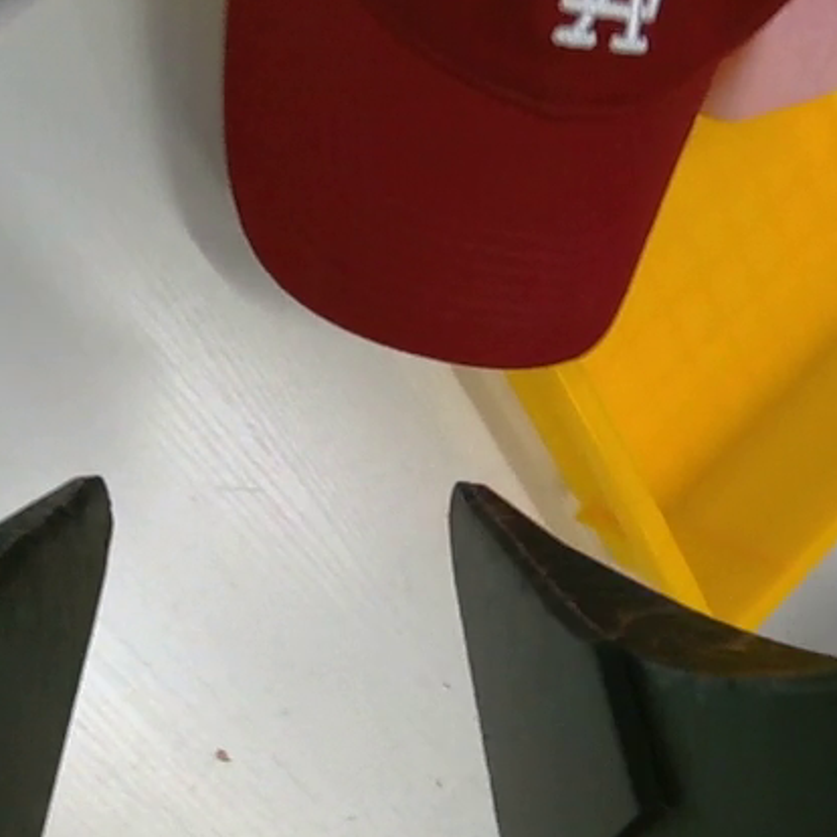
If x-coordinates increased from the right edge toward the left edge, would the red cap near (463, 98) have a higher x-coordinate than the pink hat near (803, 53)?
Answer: Yes.
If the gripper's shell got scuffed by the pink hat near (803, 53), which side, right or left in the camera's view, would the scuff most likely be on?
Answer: Right.
